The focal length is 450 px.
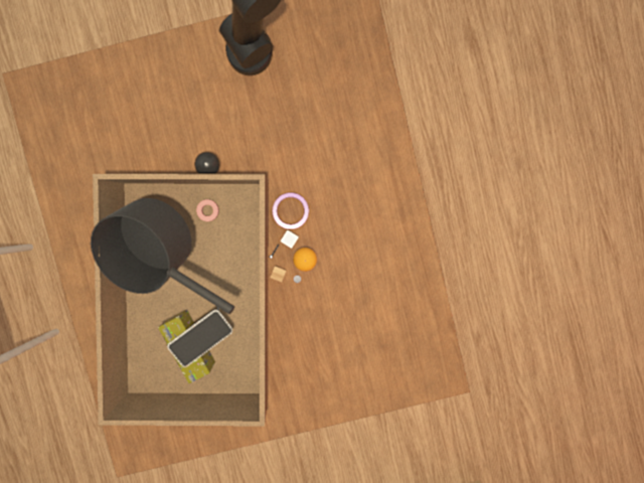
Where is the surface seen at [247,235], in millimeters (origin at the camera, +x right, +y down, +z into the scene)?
(-207, -15, 1209)

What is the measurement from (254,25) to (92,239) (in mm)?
596

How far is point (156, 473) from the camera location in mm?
1932

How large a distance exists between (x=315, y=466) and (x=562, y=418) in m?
1.10

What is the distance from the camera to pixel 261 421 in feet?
3.52

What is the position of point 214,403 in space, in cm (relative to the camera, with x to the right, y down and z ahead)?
(-28.6, 42.5, 116.7)

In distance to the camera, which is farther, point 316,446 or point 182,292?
point 316,446

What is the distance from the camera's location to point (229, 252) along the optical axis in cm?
120.8

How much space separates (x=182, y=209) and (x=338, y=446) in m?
1.34

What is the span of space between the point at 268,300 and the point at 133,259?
36.7 cm

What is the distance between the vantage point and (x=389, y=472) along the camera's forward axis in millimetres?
2003

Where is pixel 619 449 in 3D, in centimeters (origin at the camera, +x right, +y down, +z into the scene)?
(128.8, 90.7, 206.7)

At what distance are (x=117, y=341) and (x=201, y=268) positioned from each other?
0.939ft

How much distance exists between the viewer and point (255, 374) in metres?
1.23

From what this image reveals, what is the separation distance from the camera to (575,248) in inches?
78.60

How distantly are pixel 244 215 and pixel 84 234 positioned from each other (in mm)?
440

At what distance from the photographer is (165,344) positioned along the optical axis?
1.21 m

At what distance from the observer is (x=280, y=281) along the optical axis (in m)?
1.19

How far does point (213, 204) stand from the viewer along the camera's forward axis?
117.8 cm
